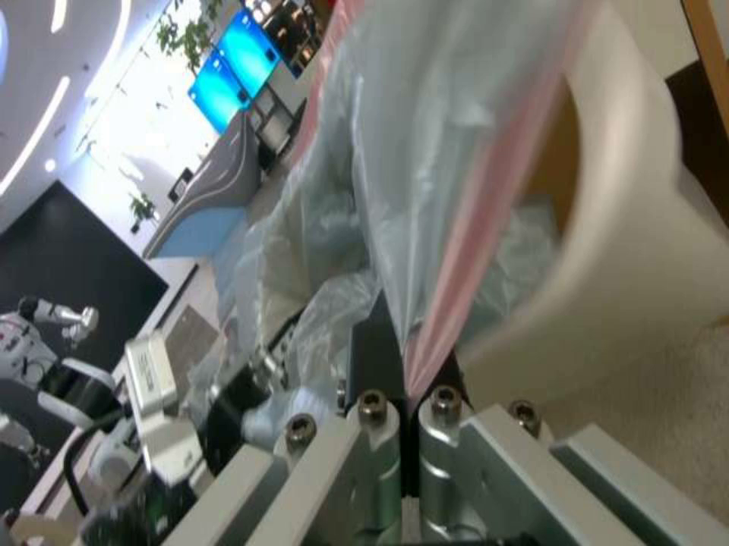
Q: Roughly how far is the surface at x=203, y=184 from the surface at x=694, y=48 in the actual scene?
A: Measured point to point, the surface at x=203, y=184 and the surface at x=694, y=48 are 622.3 cm apart.
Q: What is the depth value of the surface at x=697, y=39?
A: The depth at the surface at x=697, y=39 is 30.3 cm.
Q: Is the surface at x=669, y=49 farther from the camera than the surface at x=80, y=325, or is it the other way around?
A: Out of the surface at x=669, y=49 and the surface at x=80, y=325, the one further from the camera is the surface at x=80, y=325.
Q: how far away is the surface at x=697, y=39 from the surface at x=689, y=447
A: As the crow flies, the surface at x=689, y=447 to the surface at x=697, y=39 is 28.2 cm.
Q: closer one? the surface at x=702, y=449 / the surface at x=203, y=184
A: Of the surface at x=702, y=449 and the surface at x=203, y=184, the camera is closer to the surface at x=702, y=449.
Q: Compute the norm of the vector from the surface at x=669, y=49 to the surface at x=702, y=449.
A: Between the surface at x=669, y=49 and the surface at x=702, y=449, the distance is 28.2 cm.
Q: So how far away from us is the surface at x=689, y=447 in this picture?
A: The distance between the lens and the surface at x=689, y=447 is 35.9 cm.
